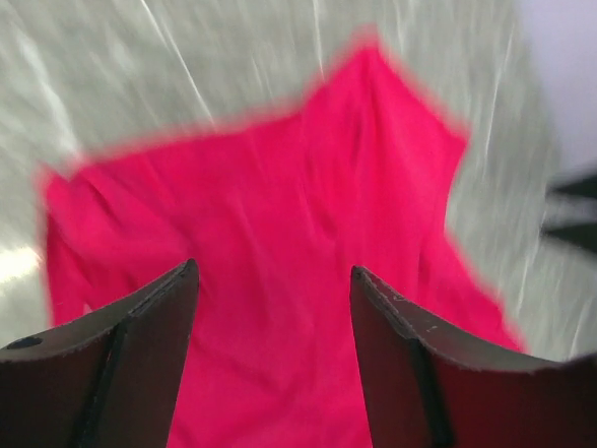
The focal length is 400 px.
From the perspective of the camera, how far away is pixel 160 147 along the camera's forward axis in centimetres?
31.7

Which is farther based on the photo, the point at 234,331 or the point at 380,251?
the point at 380,251

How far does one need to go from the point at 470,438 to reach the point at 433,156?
433 mm

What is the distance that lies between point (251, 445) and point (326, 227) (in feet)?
0.647

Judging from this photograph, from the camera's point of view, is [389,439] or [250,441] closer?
[389,439]

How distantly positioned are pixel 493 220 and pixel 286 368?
0.341 m

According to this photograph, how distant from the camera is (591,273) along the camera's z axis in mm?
603

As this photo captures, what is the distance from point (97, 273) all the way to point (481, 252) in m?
0.426

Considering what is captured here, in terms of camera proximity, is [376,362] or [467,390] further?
[376,362]

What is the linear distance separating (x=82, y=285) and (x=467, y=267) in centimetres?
40.4

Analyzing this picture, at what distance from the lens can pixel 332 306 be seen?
371 mm

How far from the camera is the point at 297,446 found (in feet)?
1.118

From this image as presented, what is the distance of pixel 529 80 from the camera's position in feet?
1.921

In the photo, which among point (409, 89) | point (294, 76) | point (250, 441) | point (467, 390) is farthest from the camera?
point (409, 89)

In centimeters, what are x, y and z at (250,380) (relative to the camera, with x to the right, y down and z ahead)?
(-4.0, 12.9, 32.6)

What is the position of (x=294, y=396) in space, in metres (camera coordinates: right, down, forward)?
(-0.003, 0.149, 0.340)

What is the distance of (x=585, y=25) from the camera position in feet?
1.818

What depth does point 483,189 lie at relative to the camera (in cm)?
50.8

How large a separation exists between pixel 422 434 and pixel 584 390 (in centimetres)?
4.1

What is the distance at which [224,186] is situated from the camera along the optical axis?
1.035 ft

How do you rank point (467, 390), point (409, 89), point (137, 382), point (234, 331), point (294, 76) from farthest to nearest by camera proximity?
point (409, 89) → point (294, 76) → point (234, 331) → point (137, 382) → point (467, 390)

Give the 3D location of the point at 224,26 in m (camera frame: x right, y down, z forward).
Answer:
(-0.068, -0.181, 0.363)

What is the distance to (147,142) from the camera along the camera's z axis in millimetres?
317
